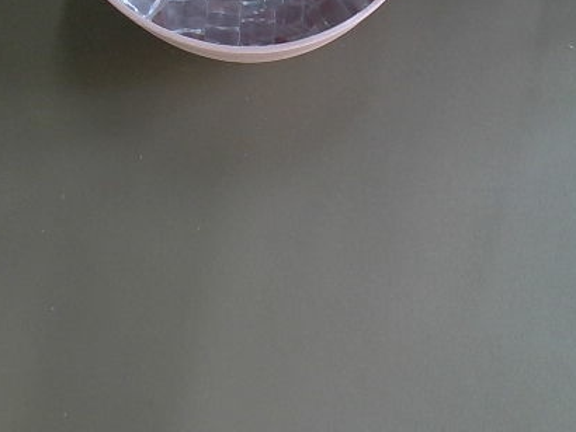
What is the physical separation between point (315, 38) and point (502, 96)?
0.157 m

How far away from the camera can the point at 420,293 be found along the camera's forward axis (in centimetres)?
40.3

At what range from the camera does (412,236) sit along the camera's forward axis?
0.406m

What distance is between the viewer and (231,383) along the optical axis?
1.291 feet

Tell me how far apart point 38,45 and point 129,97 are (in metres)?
0.066

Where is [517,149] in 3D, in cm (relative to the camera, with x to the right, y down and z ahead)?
(14.5, -4.2, 41.3)

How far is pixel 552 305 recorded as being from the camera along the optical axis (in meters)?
0.405

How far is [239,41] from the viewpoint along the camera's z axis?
1.159 ft

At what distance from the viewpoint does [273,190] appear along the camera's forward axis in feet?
1.330

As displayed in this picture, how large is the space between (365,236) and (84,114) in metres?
0.191

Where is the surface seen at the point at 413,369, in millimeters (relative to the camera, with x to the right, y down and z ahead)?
(77, 95, 398)

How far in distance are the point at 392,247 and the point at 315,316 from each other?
0.211 feet

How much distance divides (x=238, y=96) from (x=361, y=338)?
0.170m

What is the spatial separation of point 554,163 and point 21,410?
36.2 cm

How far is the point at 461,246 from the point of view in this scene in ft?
1.332

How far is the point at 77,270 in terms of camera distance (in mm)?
397

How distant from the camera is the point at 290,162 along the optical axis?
1.336 ft

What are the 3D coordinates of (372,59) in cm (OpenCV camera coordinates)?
(5.4, -9.9, 41.5)
